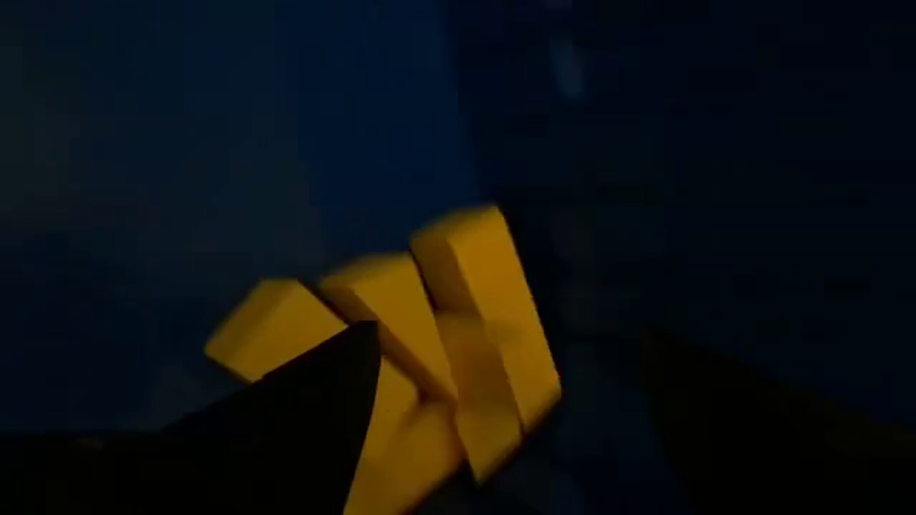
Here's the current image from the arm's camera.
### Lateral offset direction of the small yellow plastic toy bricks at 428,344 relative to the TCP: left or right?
Left, that's it.

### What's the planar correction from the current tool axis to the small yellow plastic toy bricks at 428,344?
You'd move 0.022 m to the left and 0.028 m down.

